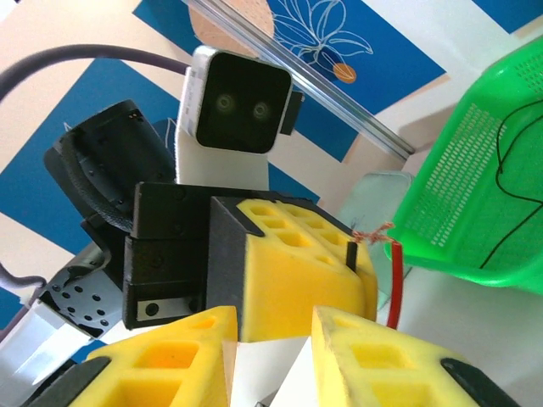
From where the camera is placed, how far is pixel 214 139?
0.487 ft

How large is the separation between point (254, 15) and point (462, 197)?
23.42 inches

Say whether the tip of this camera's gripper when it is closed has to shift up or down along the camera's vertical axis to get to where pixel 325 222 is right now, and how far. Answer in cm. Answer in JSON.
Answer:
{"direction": "up", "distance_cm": 2.6}

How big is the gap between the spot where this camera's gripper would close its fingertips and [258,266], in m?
0.02

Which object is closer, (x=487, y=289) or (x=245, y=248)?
(x=245, y=248)

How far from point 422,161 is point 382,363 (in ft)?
2.56

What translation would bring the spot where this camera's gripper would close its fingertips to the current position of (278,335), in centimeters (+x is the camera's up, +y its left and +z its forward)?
(-0.7, -0.1, 0.8)

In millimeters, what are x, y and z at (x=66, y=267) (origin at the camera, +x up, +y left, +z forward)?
(-45, 144, 234)

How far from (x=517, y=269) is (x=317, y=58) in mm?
636

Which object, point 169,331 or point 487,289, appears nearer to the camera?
point 169,331

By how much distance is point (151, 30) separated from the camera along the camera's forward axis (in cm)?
77.0

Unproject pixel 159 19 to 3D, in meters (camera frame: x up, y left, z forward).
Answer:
(0.431, 0.260, 0.775)

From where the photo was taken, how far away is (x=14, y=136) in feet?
2.27

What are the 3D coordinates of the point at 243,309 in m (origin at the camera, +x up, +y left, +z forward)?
(-0.034, 0.008, 0.106)

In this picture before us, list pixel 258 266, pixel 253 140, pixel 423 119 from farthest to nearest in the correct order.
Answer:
pixel 423 119 > pixel 253 140 > pixel 258 266

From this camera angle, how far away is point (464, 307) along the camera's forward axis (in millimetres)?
440

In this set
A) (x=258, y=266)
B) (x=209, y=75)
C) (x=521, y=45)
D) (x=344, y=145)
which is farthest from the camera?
(x=344, y=145)

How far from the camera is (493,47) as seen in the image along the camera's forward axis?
0.52 meters

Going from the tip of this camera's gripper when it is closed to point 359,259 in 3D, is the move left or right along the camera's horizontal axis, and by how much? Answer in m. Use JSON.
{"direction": "right", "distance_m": 0.028}

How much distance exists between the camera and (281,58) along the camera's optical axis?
0.81 metres

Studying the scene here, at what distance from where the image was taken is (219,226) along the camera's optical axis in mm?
127

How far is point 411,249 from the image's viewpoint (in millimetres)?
504

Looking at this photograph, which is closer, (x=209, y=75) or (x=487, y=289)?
(x=209, y=75)

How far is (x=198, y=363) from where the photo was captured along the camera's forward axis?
0.207 feet

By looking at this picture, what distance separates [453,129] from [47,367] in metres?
0.62

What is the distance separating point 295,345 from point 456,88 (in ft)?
2.15

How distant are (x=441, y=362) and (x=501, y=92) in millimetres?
628
